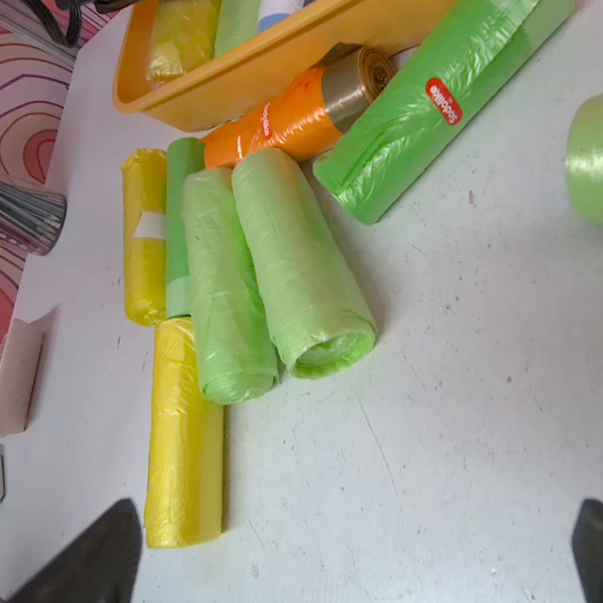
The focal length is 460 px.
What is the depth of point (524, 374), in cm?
20.6
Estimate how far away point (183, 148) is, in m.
0.374
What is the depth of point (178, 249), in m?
0.346
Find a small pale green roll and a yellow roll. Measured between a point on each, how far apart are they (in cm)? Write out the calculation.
Small pale green roll: at (236, 349), depth ≈ 26.9 cm
Yellow roll: at (186, 454), depth ≈ 28.6 cm
Gap across the image ≈ 7.3 cm
Depth gap = 28.6 − 26.9 = 1.7 cm
Distance = √(gap across the image² + depth gap²) = √(7.3² + 1.7²) = 7.5 cm
